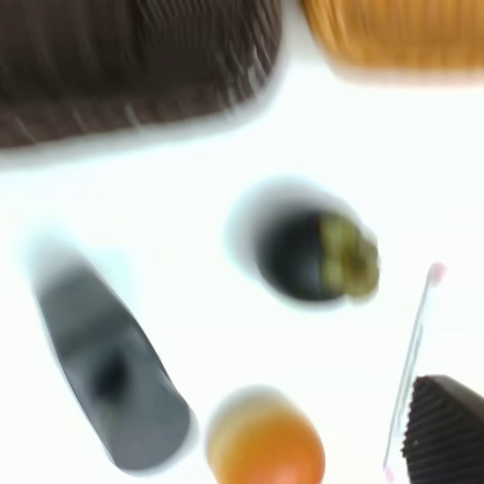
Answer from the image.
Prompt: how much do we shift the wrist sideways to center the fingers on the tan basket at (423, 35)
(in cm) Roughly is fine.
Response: Right: 13 cm.

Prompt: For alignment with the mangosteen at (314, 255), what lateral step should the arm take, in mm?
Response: Right: 66 mm.

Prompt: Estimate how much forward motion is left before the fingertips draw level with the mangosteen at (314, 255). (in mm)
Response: Approx. 182 mm.

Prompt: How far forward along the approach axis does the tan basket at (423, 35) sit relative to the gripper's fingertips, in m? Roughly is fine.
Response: Approx. 0.26 m.

